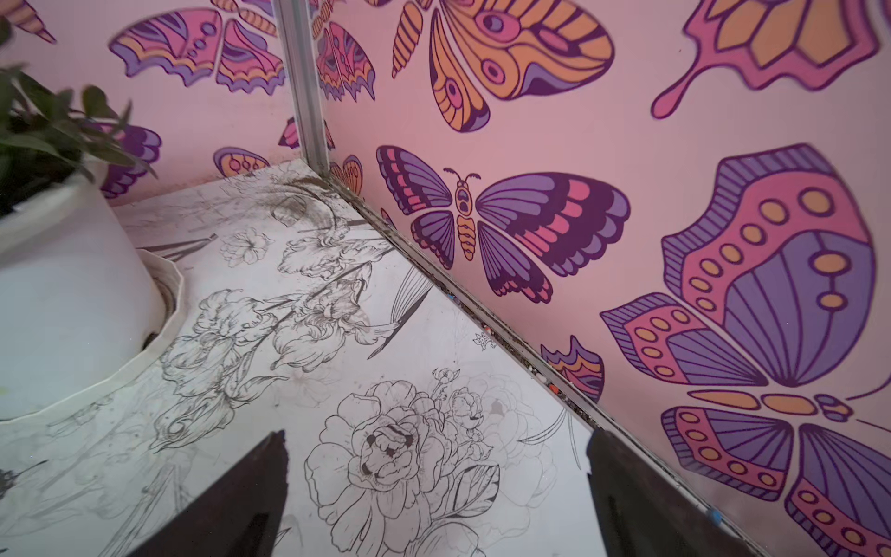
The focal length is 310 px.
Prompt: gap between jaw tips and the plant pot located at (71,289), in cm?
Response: approx 25.8 centimeters

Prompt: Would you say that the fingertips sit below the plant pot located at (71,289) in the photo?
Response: yes

